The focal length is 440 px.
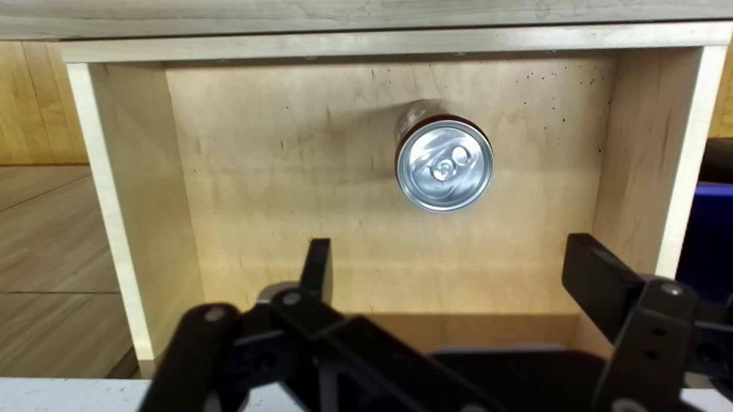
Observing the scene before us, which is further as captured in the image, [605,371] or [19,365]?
[19,365]

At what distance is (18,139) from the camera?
3.617 ft

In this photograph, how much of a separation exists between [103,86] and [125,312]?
0.758 ft

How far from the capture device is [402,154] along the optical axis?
0.245m

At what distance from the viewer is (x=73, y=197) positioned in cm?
76.7

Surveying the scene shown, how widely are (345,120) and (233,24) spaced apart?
0.136 metres

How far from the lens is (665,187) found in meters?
0.258

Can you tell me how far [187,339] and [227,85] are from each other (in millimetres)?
285

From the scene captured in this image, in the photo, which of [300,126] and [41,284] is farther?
[41,284]

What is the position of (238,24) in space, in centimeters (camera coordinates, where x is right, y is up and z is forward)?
(-6.5, 9.2, 22.1)

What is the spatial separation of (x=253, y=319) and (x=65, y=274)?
48.7 cm

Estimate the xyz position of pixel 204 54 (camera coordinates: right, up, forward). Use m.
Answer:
(-0.087, 0.081, 0.234)

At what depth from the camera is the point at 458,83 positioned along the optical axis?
1.088 feet

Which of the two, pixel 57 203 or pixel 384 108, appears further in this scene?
pixel 57 203

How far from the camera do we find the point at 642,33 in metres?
0.218

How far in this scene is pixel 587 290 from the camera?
146 mm

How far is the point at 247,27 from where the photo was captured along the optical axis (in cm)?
22.2
